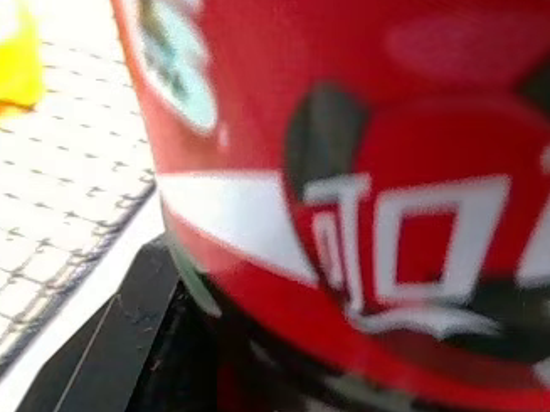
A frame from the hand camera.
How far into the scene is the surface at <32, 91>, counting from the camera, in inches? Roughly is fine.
10 in

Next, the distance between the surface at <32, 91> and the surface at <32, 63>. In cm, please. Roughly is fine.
1 cm

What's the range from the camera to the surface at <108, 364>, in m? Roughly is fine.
0.06 m

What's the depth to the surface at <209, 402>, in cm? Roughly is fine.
7 cm

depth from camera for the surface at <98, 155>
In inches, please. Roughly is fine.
10 in

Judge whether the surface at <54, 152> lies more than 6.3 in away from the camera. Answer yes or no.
yes

